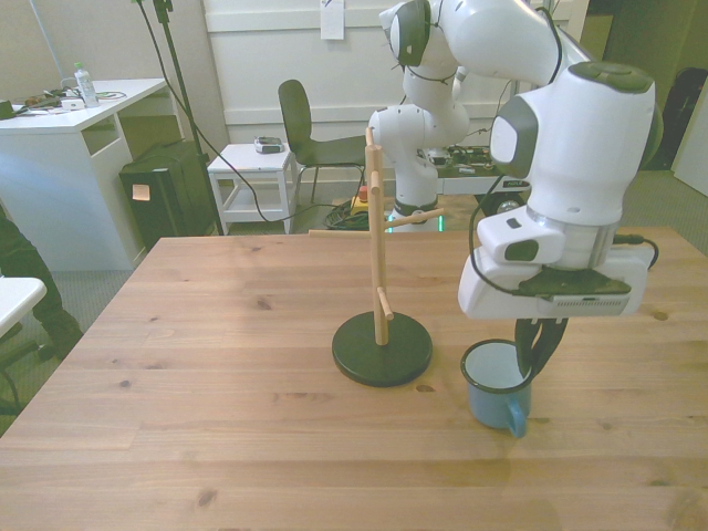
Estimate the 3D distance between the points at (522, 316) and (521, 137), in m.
0.196
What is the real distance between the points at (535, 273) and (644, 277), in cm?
11.6
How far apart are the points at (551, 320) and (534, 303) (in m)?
0.040
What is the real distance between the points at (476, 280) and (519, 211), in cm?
9.0
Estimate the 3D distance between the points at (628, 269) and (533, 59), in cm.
30.7
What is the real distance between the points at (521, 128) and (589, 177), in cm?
8.7
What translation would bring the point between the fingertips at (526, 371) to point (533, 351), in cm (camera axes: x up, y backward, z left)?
3.1, 3.0, 0.3
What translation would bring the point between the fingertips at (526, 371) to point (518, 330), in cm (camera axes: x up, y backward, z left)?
5.5, 2.5, 1.9
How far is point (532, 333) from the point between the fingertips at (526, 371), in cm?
7.0
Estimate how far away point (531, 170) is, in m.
0.435
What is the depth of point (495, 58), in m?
0.584
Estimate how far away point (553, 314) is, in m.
0.486
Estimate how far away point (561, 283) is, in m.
0.461
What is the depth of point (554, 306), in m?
0.472
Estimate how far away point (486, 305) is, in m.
0.469
